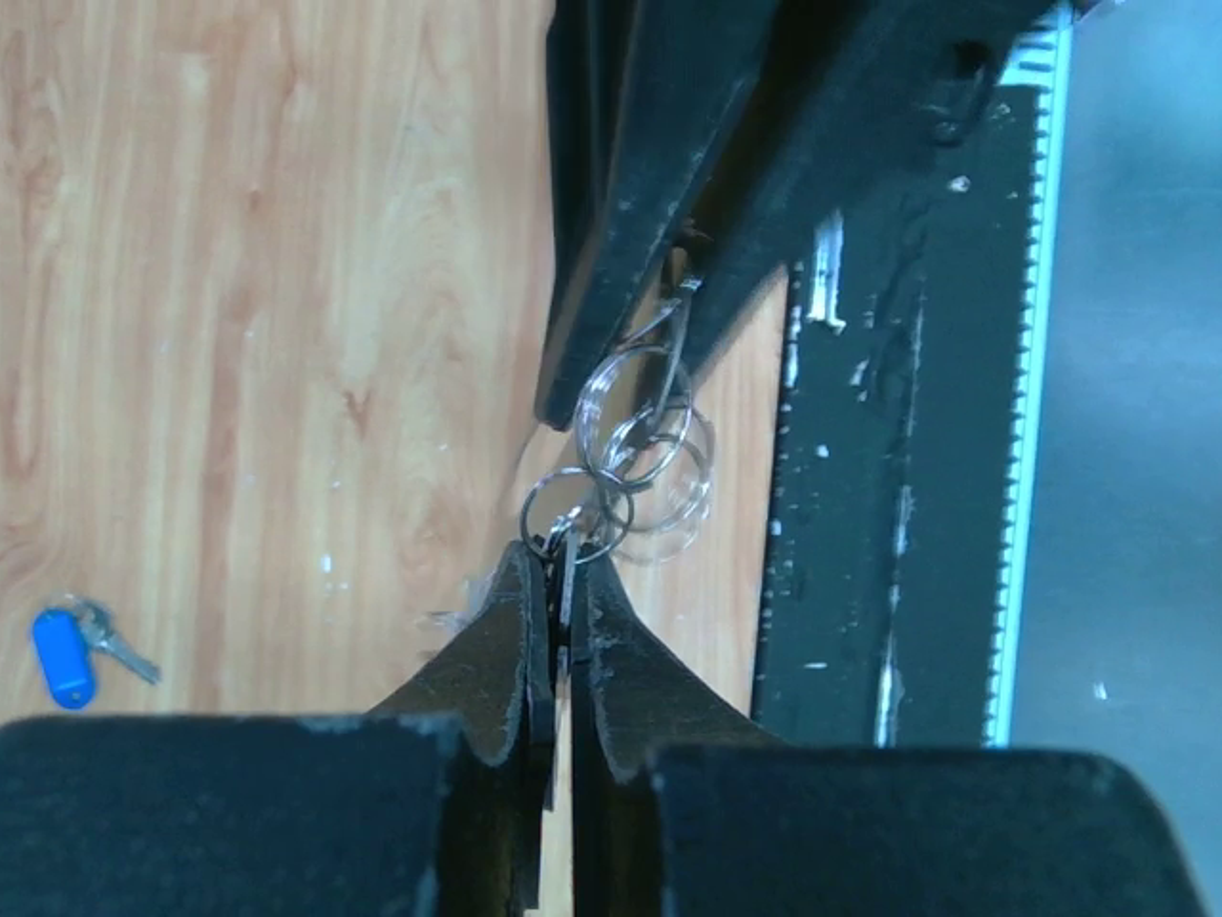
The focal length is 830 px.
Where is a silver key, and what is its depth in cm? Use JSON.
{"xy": [96, 621], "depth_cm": 38.8}
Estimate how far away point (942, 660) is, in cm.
40.9
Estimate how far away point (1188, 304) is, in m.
0.415
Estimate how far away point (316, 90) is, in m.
0.393
